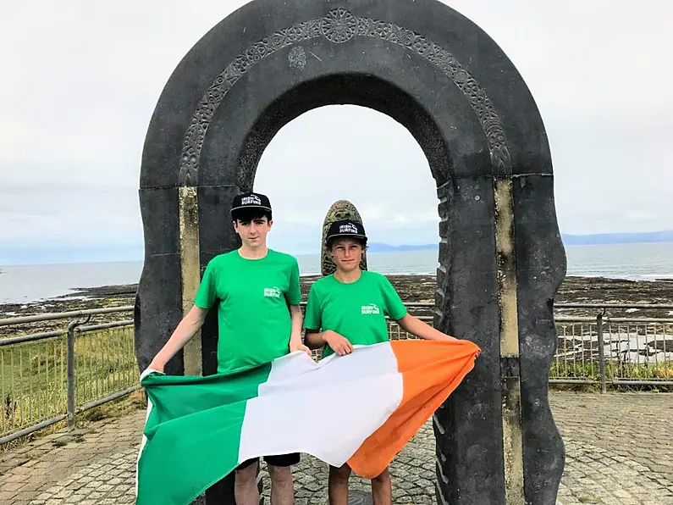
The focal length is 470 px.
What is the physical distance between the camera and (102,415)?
8062 mm

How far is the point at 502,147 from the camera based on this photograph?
12.9ft

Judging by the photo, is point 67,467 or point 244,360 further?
point 67,467

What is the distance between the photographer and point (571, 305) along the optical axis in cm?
949

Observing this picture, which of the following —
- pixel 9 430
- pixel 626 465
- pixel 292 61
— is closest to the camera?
pixel 292 61

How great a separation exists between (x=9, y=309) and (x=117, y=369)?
3543 centimetres

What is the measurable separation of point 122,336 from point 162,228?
5.89 metres

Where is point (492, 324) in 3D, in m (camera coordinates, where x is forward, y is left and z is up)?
(3.92, -1.30, -0.60)

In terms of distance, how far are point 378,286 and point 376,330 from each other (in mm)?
330

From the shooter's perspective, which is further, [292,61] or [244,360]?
[292,61]

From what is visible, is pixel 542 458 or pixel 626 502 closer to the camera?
pixel 542 458

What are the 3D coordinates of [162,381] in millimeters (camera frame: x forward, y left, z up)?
(3340, 1236, -920)

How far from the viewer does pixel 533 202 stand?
155 inches

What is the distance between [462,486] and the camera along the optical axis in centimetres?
386

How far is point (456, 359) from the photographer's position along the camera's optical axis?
11.8ft

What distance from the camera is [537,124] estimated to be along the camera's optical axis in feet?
12.9

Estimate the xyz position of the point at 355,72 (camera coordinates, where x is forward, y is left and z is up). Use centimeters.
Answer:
(396, -16, 152)

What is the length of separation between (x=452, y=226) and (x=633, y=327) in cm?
1922

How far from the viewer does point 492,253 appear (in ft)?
13.0

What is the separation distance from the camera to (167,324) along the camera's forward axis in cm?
398

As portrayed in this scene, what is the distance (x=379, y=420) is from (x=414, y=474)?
2.49m

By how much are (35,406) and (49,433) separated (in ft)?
2.44

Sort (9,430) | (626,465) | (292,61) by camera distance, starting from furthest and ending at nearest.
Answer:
1. (9,430)
2. (626,465)
3. (292,61)
